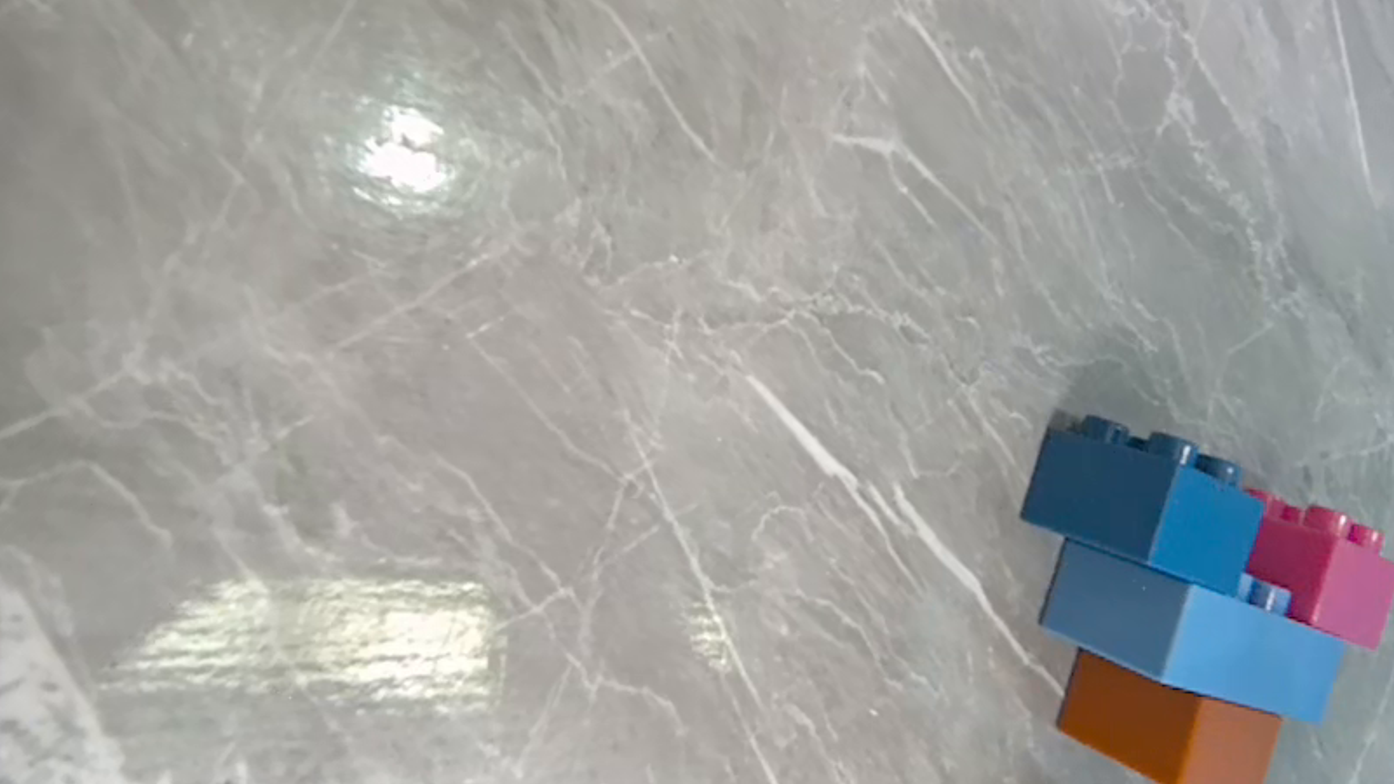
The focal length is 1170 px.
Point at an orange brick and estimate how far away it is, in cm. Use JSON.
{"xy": [1199, 744], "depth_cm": 23.8}
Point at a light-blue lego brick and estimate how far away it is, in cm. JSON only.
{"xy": [1187, 635], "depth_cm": 22.8}
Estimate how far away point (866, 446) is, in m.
0.216
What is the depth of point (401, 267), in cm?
16.2
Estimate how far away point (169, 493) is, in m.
0.151
